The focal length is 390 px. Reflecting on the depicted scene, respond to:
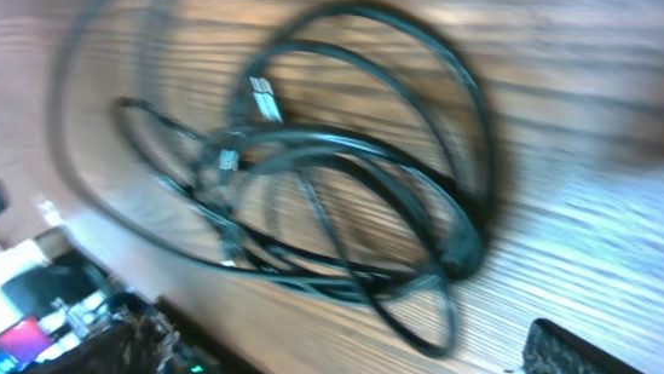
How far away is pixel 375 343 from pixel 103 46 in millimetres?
257

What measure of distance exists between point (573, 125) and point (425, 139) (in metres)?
0.047

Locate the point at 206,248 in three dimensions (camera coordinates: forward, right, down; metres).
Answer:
(0.334, -0.105, 0.052)

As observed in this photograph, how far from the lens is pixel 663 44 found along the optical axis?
8.2cm

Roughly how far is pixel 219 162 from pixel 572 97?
7.28 inches

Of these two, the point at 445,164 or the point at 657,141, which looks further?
the point at 445,164

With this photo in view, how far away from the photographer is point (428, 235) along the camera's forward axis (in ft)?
0.503

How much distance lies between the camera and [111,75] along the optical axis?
27.8cm

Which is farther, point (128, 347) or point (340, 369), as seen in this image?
point (340, 369)

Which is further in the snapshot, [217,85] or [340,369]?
[340,369]

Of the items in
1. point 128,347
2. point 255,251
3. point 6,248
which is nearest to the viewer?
point 128,347

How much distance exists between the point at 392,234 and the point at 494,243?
4.6 cm

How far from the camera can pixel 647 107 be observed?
9.0 cm

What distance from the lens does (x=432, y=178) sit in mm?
138

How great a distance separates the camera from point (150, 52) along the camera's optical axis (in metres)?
0.228

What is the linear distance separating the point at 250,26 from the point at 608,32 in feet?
0.416

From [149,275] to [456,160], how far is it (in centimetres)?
50.0

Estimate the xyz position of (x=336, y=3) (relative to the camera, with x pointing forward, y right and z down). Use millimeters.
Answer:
(131, 2, -61)

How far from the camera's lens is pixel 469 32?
0.108 m

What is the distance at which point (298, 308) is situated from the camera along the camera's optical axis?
10.84 inches

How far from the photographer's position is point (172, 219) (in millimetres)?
350

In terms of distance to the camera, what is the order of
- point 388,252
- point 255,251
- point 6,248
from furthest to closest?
1. point 6,248
2. point 255,251
3. point 388,252

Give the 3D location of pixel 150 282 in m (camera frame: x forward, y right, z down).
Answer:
(0.546, -0.249, 0.132)
